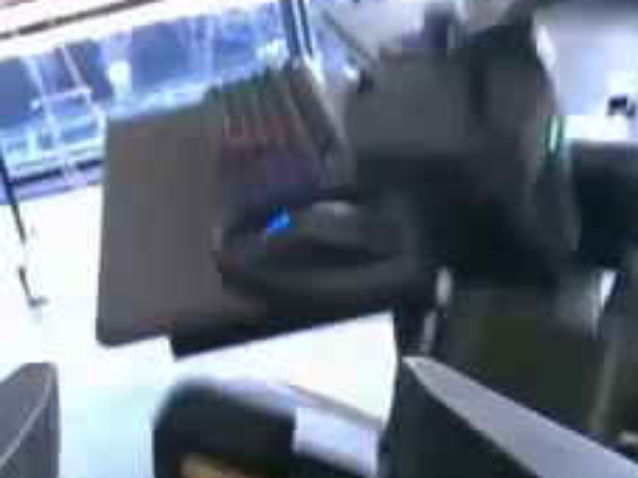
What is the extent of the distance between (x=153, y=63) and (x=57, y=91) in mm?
363

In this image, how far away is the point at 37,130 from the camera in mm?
3243

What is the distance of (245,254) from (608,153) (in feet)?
1.580

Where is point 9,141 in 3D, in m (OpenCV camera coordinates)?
(-1.145, -0.362, 3.247)

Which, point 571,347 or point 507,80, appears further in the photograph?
point 507,80

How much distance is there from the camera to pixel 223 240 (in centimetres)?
82.6

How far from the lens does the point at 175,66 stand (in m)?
3.171

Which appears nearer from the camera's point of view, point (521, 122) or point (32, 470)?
point (32, 470)

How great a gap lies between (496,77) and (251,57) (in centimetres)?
296.5

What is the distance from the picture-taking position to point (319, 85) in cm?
114.0

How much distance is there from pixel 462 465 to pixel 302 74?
112.4 cm

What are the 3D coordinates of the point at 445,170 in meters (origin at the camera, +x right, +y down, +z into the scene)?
(0.036, -0.021, 0.285)

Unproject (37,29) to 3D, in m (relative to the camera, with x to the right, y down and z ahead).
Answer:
(-0.971, -0.727, 3.043)

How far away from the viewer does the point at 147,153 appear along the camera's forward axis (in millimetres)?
1088

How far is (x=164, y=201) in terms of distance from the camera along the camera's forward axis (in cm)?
96.0

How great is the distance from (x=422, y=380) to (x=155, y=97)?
10.549 feet

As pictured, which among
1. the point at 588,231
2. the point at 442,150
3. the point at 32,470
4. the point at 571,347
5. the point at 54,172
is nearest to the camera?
the point at 32,470

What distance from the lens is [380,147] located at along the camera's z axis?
0.941ft

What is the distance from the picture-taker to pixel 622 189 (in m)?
0.340

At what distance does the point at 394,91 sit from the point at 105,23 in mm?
2947

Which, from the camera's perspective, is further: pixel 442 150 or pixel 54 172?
pixel 54 172

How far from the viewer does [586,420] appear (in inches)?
9.54

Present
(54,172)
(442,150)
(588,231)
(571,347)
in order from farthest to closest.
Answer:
1. (54,172)
2. (588,231)
3. (442,150)
4. (571,347)
